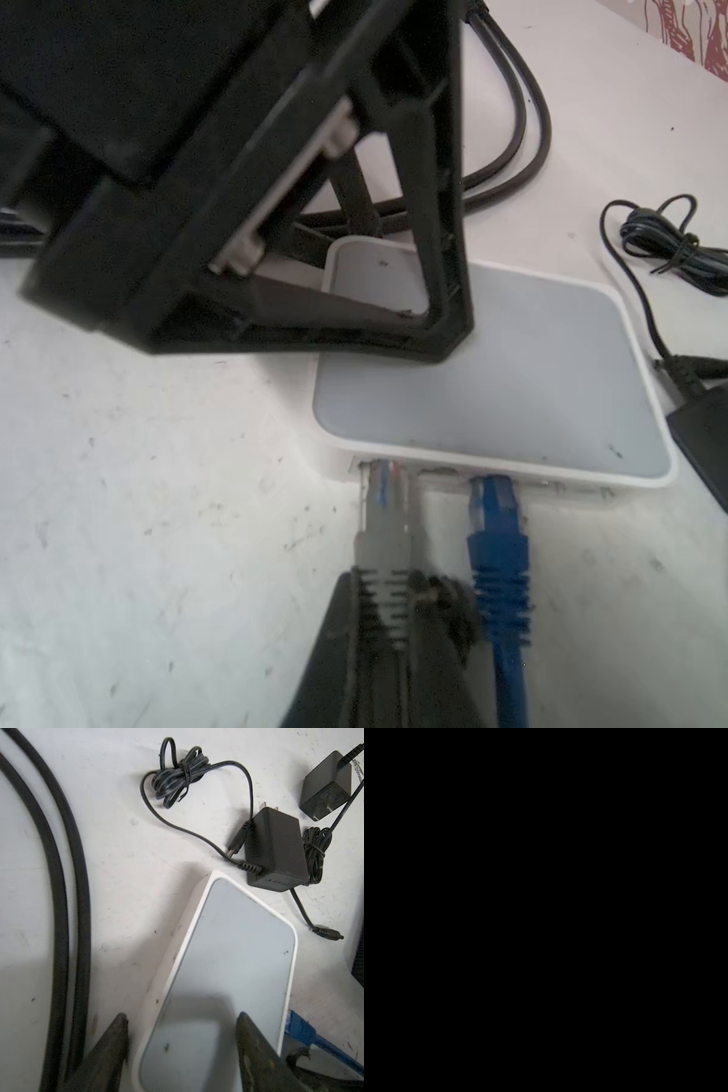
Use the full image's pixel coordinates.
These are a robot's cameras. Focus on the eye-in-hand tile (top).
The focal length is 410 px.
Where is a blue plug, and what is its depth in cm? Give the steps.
Pixel: (494, 504)
Endpoints: (478, 604), (529, 599)
Apparent span = √((529 − 478)² + (604 − 599)²) = 51 px
Actual span ≈ 1.2 cm
Distance from the camera = focal length × actual span ÷ apparent span = 410 × 1.2 ÷ 51 = 9.6 cm
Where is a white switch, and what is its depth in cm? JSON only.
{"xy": [494, 389], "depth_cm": 11.3}
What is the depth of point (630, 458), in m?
0.110
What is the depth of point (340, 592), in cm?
8.4
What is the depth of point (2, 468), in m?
0.100
